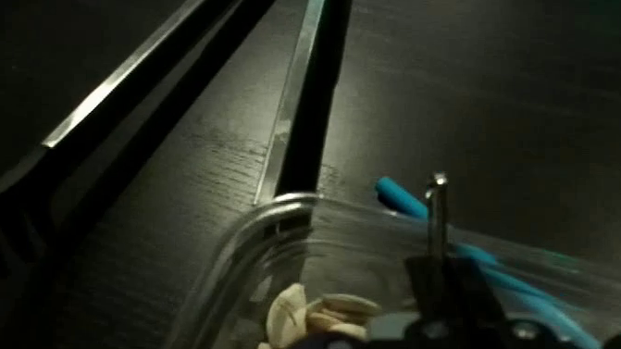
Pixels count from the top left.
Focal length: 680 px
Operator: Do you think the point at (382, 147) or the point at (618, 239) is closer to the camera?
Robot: The point at (618, 239)
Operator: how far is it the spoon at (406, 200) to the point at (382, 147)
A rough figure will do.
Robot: 32 mm
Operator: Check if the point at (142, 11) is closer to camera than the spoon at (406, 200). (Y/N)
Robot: N
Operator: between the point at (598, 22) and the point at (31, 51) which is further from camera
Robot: The point at (31, 51)
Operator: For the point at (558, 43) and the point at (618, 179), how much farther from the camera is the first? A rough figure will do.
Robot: 40 mm
